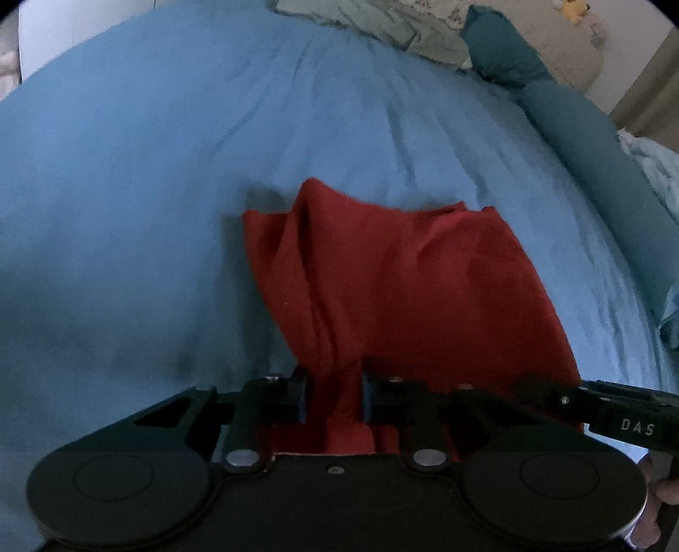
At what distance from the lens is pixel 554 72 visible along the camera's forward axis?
3.185ft

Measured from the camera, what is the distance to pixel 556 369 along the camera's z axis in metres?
0.164

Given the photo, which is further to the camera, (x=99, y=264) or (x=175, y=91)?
(x=175, y=91)

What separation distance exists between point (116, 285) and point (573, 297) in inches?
18.65

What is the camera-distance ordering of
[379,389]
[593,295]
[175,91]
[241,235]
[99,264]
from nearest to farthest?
[379,389], [99,264], [241,235], [175,91], [593,295]

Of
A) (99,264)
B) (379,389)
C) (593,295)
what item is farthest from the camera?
(593,295)

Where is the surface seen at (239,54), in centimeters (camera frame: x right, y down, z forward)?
(-15.5, -37.6, 36.7)

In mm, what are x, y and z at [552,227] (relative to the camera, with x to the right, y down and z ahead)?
(340, -109, 409)

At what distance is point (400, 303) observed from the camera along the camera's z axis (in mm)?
182

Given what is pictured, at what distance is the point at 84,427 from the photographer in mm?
114

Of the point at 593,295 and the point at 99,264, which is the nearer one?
the point at 99,264

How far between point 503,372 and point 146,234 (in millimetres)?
246

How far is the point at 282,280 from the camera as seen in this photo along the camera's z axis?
178mm

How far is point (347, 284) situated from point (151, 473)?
149 millimetres

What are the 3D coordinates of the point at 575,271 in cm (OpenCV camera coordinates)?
(34.9, -3.6, 36.8)

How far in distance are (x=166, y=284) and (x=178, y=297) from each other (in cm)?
1.2

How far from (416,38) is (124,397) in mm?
1095

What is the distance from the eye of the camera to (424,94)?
518 mm

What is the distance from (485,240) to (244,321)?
7.25 inches

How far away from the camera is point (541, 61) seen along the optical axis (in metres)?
0.891

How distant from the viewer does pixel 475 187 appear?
1.205 ft

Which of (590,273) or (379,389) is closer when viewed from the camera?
(379,389)

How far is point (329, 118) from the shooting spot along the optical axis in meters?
0.333
